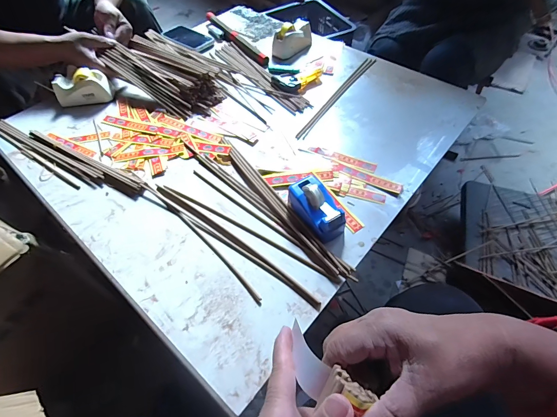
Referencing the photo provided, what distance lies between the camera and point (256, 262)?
1.549 ft

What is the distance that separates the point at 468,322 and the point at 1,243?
2.310ft

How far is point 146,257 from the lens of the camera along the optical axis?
19.12 inches

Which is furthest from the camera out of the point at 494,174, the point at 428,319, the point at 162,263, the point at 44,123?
the point at 494,174

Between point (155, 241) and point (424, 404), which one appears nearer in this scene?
point (424, 404)

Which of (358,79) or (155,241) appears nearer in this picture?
(155,241)

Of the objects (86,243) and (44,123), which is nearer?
(86,243)

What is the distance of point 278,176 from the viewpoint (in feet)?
1.847

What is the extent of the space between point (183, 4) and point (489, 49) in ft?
6.093

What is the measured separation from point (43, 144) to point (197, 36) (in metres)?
0.488

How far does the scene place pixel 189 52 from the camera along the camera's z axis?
0.821 m

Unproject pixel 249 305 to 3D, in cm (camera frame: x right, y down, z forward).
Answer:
(-4.1, 13.7, 43.5)

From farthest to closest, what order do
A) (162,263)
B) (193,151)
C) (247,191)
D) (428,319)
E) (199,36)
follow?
(199,36) > (193,151) > (247,191) > (162,263) > (428,319)

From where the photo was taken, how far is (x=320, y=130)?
64.1 centimetres

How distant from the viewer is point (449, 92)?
70.1cm

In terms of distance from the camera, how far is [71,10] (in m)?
0.954

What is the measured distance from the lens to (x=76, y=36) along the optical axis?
2.260 feet

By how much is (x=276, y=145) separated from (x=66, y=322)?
1.949 feet

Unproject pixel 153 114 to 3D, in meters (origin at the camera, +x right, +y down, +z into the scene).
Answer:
(-0.273, -0.207, 0.676)

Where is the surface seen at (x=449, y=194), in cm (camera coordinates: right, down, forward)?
(58.9, -4.7, 106.4)

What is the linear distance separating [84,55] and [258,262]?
64.2cm

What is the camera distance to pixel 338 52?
81.6cm

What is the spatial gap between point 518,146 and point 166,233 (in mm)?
1330
